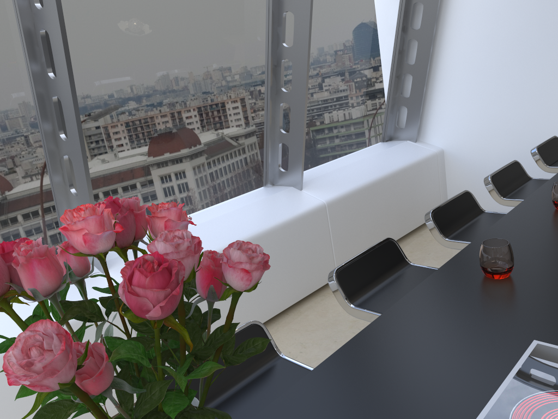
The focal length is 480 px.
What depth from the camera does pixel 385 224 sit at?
3908 millimetres

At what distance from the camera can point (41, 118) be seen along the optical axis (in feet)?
7.66

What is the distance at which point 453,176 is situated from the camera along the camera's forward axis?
446 centimetres

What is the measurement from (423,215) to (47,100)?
10.4ft

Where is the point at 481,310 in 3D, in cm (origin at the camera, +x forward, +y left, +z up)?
(130, -54, -27)

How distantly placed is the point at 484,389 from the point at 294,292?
2279 millimetres

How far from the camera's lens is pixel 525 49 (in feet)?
12.1

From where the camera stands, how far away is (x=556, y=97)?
143 inches

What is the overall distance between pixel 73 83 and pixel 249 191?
1.69 metres

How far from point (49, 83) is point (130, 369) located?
2012mm

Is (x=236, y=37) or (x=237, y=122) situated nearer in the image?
(x=236, y=37)

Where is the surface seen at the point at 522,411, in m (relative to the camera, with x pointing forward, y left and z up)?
(0.93, -0.47, -0.39)

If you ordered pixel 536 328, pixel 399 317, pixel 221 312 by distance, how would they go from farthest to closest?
pixel 221 312 > pixel 399 317 > pixel 536 328

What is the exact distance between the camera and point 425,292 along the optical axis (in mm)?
1443

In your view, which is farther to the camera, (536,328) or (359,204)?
(359,204)

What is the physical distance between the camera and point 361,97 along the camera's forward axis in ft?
13.7

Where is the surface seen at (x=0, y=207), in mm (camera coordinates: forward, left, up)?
(2375, 1367, 9)

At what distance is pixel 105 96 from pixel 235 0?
100cm

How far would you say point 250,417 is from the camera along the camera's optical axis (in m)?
1.22

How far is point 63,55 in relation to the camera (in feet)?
6.74

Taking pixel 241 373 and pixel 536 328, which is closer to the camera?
pixel 536 328

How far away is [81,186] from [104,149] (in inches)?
13.7

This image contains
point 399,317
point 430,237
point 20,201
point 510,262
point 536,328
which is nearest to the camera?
point 536,328
